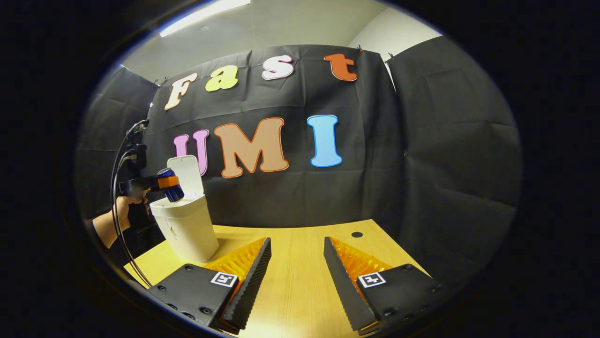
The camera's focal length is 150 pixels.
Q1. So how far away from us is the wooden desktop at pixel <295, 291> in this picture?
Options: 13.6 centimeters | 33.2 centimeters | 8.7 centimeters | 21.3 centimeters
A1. 33.2 centimeters

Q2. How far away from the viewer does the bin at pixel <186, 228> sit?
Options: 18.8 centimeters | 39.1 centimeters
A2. 39.1 centimeters

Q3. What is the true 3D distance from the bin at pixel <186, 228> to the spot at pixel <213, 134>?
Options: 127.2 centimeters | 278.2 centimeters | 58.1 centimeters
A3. 58.1 centimeters

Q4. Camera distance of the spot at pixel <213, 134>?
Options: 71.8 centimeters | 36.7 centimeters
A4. 71.8 centimeters

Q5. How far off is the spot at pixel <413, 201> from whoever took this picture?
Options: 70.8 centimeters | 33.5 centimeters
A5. 70.8 centimeters

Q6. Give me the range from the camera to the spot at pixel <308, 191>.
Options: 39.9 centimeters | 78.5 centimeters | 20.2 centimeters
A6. 78.5 centimeters

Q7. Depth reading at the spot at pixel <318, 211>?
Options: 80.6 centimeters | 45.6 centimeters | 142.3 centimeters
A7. 80.6 centimeters

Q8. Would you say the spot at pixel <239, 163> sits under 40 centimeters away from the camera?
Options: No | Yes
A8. No

